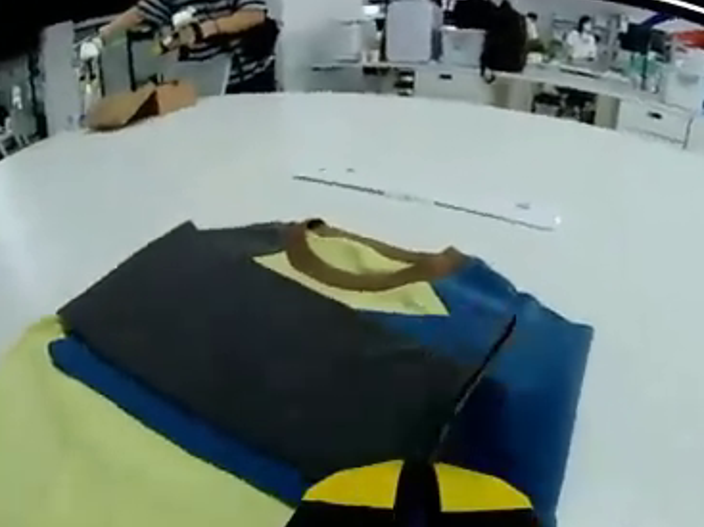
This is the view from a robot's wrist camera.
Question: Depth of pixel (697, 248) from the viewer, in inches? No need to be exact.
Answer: 11 inches

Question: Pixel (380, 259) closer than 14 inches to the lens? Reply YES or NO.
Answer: YES

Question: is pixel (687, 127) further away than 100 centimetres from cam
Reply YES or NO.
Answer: YES

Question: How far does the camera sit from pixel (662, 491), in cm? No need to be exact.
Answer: 11 centimetres

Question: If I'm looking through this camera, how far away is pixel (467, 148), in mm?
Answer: 544 millimetres

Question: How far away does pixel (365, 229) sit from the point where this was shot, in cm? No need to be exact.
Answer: 34 centimetres

